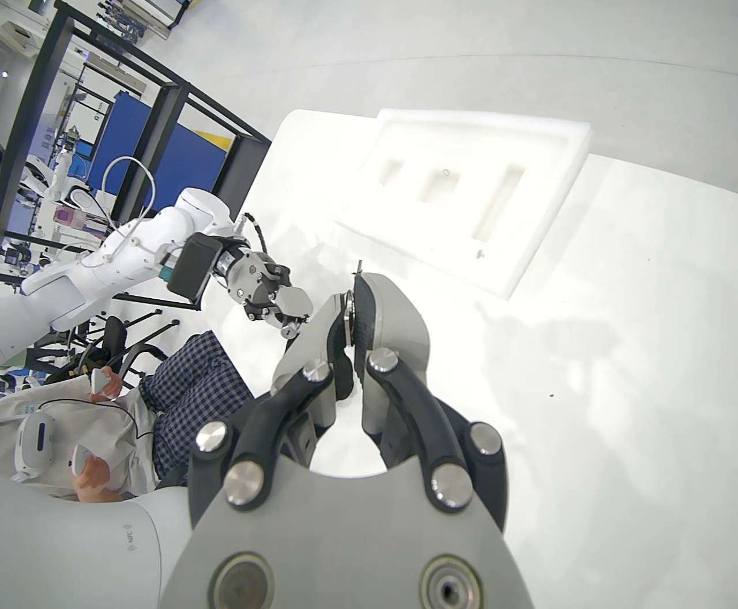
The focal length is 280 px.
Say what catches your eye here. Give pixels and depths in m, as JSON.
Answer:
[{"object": "key", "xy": [347, 315], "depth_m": 0.117}, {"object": "table", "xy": [606, 323], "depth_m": 0.269}]

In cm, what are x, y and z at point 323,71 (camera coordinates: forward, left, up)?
(167.0, 20.7, 141.0)

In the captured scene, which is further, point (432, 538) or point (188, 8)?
point (188, 8)

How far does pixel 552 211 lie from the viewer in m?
0.293

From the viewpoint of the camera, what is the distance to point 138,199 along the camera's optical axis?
0.901 meters

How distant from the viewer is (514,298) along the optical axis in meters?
0.326

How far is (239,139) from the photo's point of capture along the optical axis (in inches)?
49.88

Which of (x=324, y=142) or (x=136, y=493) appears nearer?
(x=324, y=142)

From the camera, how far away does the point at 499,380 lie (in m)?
0.320

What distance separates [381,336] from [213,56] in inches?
168.08

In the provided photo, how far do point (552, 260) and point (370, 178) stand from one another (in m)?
0.290

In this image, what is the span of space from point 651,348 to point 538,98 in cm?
108.1

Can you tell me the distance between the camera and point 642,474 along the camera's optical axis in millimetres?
229

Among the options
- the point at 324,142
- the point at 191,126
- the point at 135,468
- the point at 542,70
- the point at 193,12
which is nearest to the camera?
the point at 324,142

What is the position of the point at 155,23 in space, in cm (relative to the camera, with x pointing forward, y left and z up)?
(424.3, 342.7, 467.7)

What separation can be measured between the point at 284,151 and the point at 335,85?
4.122 ft

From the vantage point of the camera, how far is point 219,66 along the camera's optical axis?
2.736 m

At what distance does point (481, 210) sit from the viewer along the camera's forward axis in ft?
1.107
